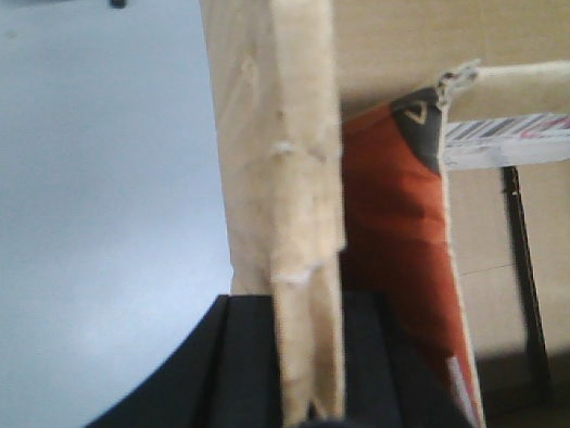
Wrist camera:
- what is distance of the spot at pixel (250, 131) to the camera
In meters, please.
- roughly 0.120 m
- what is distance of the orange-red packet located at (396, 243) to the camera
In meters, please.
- roughly 0.150 m
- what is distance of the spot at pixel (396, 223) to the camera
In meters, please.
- roughly 0.149 m
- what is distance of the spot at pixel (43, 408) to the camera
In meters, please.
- roughly 1.346 m
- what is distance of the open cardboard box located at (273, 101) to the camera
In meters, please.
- roughly 0.096 m
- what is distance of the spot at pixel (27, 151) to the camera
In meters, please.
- roughly 1.069 m
